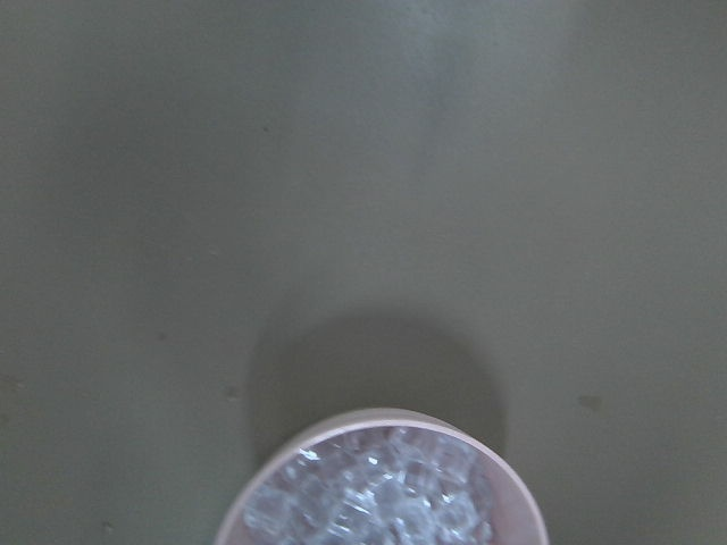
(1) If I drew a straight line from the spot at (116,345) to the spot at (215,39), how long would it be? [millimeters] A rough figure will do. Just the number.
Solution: 226
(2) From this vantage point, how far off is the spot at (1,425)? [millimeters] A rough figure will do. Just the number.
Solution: 373
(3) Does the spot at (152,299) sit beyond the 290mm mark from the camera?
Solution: yes
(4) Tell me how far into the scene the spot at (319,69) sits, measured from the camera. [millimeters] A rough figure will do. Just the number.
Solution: 369
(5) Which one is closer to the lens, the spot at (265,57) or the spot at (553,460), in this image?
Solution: spot at (265,57)
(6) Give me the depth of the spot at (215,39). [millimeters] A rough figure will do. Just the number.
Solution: 360
